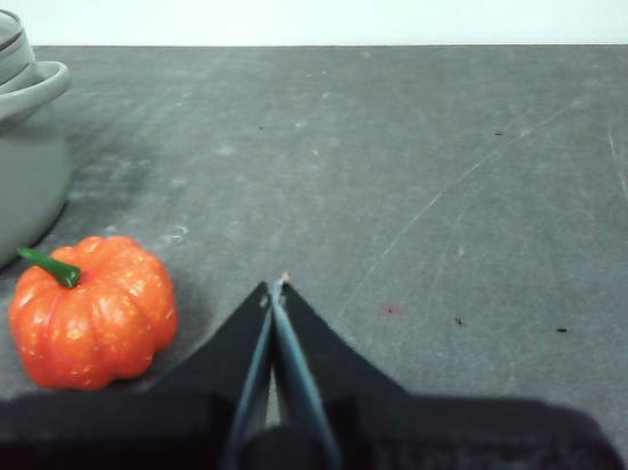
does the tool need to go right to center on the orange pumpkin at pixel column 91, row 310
no
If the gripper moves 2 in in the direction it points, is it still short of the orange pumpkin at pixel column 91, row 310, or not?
yes
